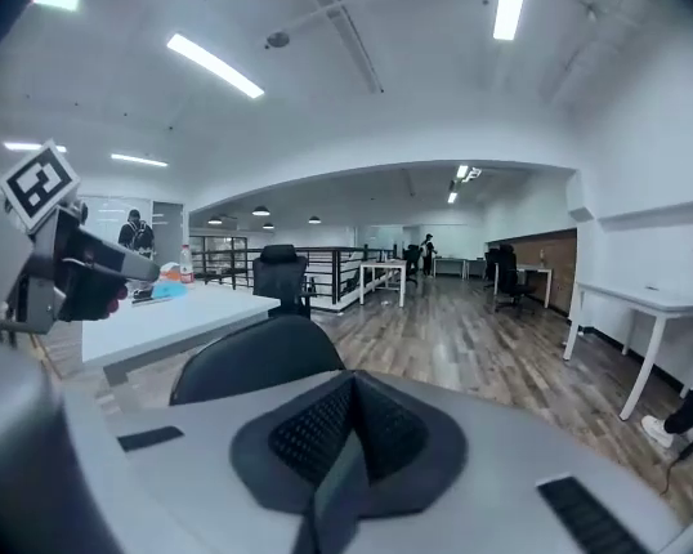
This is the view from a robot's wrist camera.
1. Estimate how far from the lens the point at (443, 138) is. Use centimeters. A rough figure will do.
approx. 216cm
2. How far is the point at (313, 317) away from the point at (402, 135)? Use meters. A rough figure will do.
approx. 2.94m
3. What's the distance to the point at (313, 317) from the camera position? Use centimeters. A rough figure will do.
approx. 281cm
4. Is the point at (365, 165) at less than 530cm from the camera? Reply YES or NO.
YES
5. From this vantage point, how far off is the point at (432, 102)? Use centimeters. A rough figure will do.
approx. 210cm
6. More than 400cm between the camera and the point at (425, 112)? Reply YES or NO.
NO
